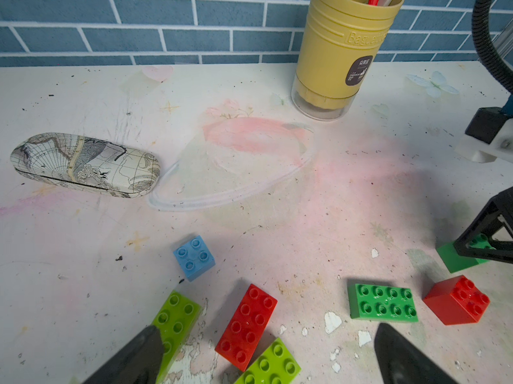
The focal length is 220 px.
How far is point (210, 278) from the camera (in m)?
0.242
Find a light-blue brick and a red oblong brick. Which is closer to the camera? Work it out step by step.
Light-blue brick: at (193, 257), depth ~ 23.1 cm
Red oblong brick: at (246, 326), depth ~ 20.6 cm
Depths: 20.6 < 23.1
Closer: red oblong brick
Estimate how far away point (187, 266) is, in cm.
22.6
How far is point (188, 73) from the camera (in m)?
0.413
